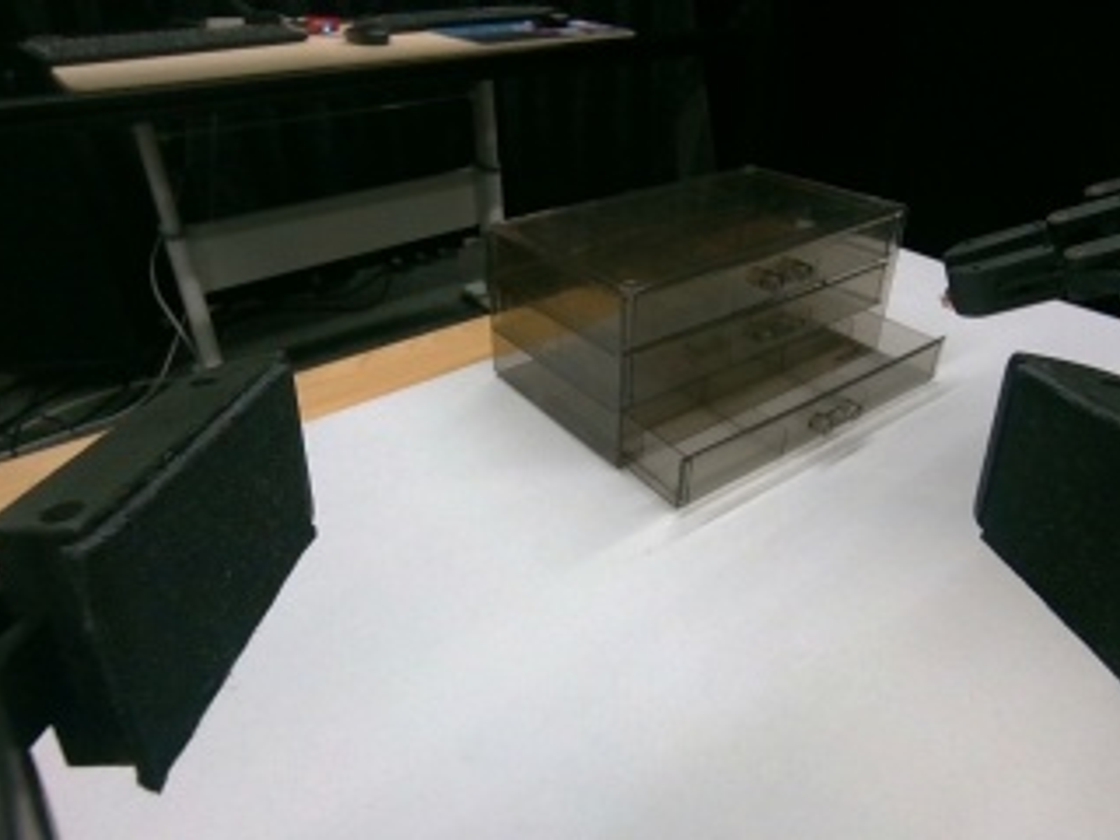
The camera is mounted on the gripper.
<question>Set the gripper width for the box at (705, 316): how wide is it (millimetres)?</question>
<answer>It measures about 256 millimetres.</answer>
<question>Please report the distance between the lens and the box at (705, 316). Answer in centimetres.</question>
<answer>Around 41 centimetres.</answer>
